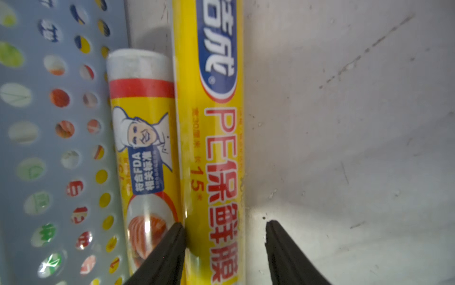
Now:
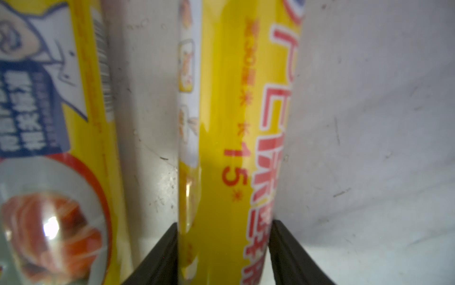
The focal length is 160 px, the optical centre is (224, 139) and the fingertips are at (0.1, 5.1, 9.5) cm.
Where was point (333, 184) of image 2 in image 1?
[348, 217]
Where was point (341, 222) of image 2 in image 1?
[361, 252]
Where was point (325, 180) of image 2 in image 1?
[340, 213]
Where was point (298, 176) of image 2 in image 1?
[316, 208]
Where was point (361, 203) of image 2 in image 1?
[377, 234]
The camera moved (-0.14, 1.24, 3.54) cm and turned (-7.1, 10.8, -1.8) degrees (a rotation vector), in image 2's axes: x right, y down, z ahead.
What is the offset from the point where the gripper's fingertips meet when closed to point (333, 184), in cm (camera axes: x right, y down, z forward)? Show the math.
Same point in image 1: (348, 217)
Lens distortion: small
With the camera's turn undone = (348, 217) rotated by (7.1, -10.8, 1.8) degrees = (299, 190)
Parallax in x = 299 - 333 = -34 px
Pixels from centre = 299 - 224 = 75 px
Depth = (focal length · move right - pixels from centre · move ahead) / parallax = (160 · (-0.14) - 75 · 3.54) / (-34) = (-22.4 - 265.5) / (-34) = -287.9 / (-34) = 8.5 cm
Right of the camera ≈ 5.8 cm
Down from the camera ≈ 2.2 cm
Offset = (right, down, depth) - fingertips = (5.8, 2.2, 8.5) - (0.1, 5.1, 9.5) = (5.7, -2.9, -1.0) cm
Between the fingers? no
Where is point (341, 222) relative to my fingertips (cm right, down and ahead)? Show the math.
Same point in image 1: (361, 252)
Lens distortion: small
With the camera's turn undone = (361, 252) rotated by (7.1, -10.8, 1.8) degrees = (306, 216)
Parallax in x = 306 - 341 = -35 px
Pixels from centre = 306 - 224 = 82 px
Depth = (focal length · move right - pixels from centre · move ahead) / parallax = (160 · (-0.14) - 82 · 3.54) / (-35) = (-22.4 - 290.28) / (-35) = -312.68 / (-35) = 8.9 cm
Right of the camera ≈ 6.6 cm
Down from the camera ≈ 4.3 cm
Offset = (right, down, depth) - fingertips = (6.6, 4.3, 8.9) - (0.1, 5.1, 9.5) = (6.5, -0.8, -0.6) cm
Between the fingers? no
